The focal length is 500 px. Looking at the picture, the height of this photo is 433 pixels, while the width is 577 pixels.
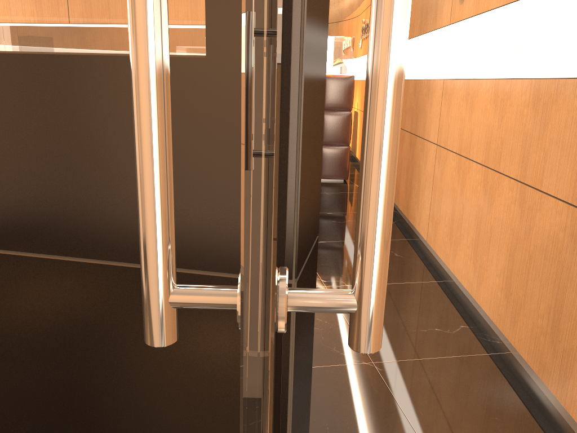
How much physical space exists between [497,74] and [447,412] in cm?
191

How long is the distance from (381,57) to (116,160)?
1.03 m

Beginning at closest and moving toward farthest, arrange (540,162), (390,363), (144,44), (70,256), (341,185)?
(144,44) → (70,256) → (540,162) → (390,363) → (341,185)

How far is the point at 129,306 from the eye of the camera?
4.34 feet

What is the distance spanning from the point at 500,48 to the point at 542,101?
2.20ft

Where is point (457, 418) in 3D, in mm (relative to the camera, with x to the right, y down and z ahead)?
(738, 883, 2184)

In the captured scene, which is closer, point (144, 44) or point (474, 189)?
point (144, 44)

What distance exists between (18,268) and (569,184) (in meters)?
2.09

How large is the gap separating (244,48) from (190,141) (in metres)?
0.95

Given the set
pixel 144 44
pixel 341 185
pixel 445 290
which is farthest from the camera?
pixel 341 185

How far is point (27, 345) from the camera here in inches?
56.0

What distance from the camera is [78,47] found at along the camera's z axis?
3.85 feet

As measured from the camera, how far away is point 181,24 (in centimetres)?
111

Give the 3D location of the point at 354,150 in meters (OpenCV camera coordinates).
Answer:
(1.24, -1.23, 9.34)

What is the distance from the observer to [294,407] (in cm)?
137

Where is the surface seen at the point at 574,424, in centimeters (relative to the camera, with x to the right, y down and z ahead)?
(122, 88, 213)

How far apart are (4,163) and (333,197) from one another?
5164 millimetres

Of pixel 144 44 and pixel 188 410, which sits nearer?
pixel 144 44

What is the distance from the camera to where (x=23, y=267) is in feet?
4.45

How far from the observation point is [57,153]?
49.2 inches

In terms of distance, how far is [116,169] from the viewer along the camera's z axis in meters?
1.23

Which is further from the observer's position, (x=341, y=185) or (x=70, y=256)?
(x=341, y=185)

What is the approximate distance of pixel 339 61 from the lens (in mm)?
6864
